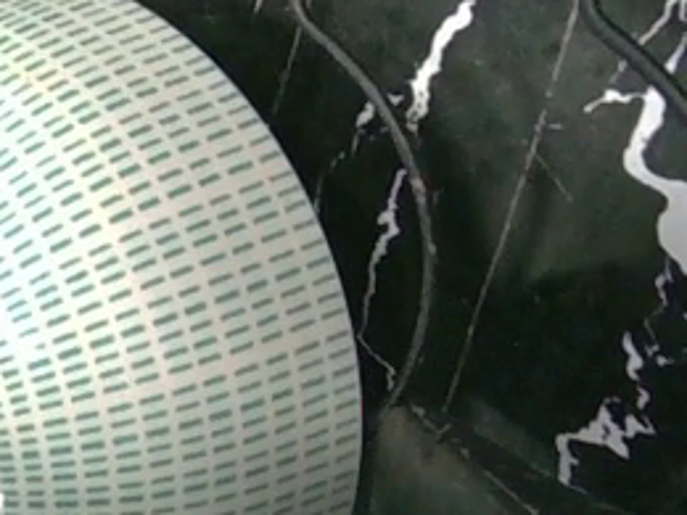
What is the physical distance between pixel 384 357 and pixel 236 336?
0.158ft

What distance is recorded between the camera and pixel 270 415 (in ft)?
0.44

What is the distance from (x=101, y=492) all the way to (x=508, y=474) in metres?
0.04

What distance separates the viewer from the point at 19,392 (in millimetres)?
122

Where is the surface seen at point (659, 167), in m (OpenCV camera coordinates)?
(0.036, -0.011, 0.148)

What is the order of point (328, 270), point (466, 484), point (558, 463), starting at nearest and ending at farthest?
point (466, 484)
point (328, 270)
point (558, 463)

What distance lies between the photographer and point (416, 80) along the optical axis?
0.16m

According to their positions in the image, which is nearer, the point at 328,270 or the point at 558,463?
the point at 328,270

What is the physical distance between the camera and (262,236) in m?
0.14

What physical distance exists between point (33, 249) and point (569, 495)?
61 millimetres

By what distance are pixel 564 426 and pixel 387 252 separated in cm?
3.4

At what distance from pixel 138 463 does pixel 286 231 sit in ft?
0.11

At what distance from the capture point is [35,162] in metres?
0.13

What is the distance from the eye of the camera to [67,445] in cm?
12.4

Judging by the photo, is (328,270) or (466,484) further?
(328,270)

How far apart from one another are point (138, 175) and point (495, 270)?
55 millimetres

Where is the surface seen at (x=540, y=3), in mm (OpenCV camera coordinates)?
(23, -31, 150)

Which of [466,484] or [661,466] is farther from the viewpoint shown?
[661,466]

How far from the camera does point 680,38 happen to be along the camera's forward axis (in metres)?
0.14

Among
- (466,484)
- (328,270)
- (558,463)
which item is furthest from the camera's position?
(558,463)

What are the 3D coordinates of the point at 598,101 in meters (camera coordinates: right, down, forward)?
(0.030, -0.019, 0.150)

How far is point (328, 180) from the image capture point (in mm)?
172

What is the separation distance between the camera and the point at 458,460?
122mm
